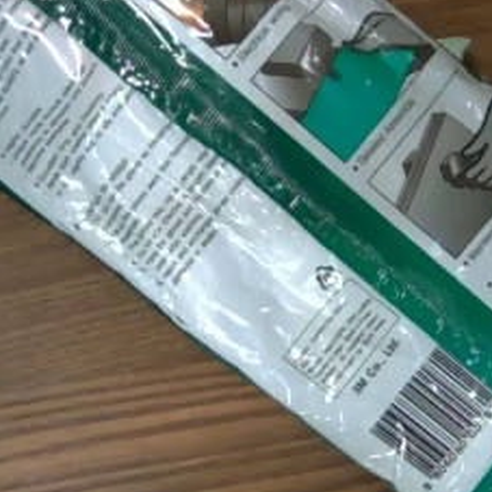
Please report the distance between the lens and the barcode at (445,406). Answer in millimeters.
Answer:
232
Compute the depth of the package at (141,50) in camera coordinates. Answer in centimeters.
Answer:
21.3
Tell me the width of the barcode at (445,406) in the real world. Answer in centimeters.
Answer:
3.4
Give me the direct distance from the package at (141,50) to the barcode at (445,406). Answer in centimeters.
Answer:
14.7
